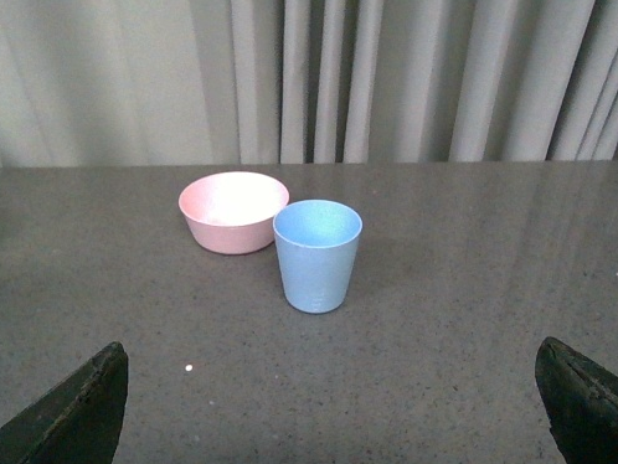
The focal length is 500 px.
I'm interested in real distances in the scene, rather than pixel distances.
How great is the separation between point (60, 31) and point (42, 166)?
0.201 m

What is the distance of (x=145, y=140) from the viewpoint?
703 mm

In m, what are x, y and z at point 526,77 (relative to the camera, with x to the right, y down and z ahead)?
(0.296, -0.210, 0.685)

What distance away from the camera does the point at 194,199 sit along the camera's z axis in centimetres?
56.0

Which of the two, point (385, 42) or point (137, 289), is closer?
point (137, 289)

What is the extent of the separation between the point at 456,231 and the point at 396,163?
19.4 cm

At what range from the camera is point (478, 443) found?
338 mm

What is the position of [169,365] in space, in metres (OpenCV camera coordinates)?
(-0.112, 0.107, 0.390)

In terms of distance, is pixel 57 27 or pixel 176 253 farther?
pixel 57 27

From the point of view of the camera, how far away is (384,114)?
70.5 centimetres

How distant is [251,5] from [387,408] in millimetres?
471

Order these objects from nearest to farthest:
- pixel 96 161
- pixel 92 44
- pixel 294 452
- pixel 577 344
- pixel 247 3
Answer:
pixel 294 452 < pixel 577 344 < pixel 247 3 < pixel 92 44 < pixel 96 161

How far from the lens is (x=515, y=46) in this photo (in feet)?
2.155

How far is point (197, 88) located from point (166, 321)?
34.5cm

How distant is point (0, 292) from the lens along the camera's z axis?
46.6cm

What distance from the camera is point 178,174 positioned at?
0.692 meters

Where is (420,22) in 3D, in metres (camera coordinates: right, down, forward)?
(0.139, -0.263, 0.630)

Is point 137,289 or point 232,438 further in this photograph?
point 137,289

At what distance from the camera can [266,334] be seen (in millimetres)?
424

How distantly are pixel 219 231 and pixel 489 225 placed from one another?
317 millimetres

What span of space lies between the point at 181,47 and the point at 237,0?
3.72 inches

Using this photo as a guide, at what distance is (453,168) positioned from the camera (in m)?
0.728

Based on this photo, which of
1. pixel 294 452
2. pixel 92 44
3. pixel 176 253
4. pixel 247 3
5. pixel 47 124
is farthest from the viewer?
pixel 47 124
